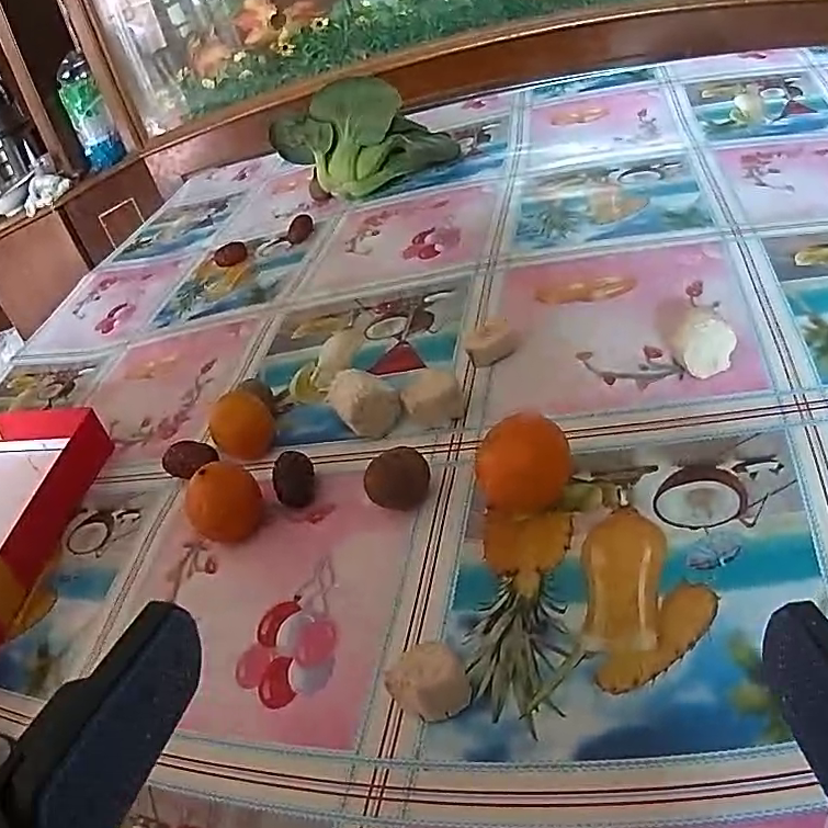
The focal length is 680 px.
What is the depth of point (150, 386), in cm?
40.1
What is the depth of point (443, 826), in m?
0.159
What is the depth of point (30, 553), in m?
0.282
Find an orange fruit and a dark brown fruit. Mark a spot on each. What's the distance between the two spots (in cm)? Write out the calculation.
Orange fruit: at (523, 462), depth ≈ 23.2 cm
Dark brown fruit: at (395, 477), depth ≈ 25.4 cm
Difference across the image ≈ 4.8 cm
Depth difference = 25.4 − 23.2 = 2.2 cm
Distance = √(difference across the image² + depth difference²) = √(4.8² + 2.2²) = 5.3 cm
